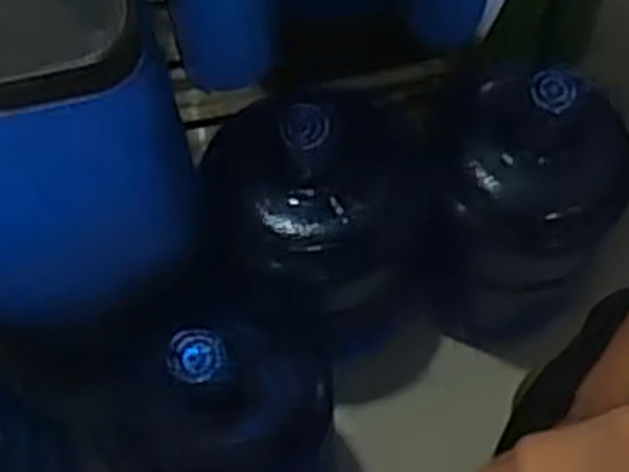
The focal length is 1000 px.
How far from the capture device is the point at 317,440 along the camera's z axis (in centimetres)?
107.5

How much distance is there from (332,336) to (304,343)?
0.04 metres

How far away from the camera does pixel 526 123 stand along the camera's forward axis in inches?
45.46

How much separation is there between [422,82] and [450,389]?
494mm

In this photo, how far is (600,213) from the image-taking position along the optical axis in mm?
1131

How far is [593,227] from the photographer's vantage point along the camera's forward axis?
44.88 inches

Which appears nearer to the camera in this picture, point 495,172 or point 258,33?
point 495,172

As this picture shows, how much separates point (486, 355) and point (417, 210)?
0.43 m

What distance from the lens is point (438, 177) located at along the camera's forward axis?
1.17 m

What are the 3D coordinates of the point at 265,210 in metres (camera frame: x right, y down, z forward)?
(-0.055, -0.029, 1.131)

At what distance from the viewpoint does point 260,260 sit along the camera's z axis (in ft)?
3.71

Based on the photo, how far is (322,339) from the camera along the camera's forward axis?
126.6 centimetres

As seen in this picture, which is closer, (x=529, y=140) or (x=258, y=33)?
(x=529, y=140)

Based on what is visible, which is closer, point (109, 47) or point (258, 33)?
point (109, 47)

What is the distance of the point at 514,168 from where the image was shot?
1147 mm

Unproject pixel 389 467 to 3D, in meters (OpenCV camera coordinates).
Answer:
(0.104, 0.320, 1.370)

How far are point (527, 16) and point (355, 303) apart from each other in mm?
519

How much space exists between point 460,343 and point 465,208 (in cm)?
40.3

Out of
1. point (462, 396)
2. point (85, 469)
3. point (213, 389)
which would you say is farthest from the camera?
point (462, 396)

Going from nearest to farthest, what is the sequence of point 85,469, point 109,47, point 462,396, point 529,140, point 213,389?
point 109,47 < point 213,389 < point 529,140 < point 85,469 < point 462,396

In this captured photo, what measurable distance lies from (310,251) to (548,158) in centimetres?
29.5

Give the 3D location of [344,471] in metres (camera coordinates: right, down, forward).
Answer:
(0.042, 0.323, 1.363)

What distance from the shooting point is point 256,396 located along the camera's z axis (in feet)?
3.53
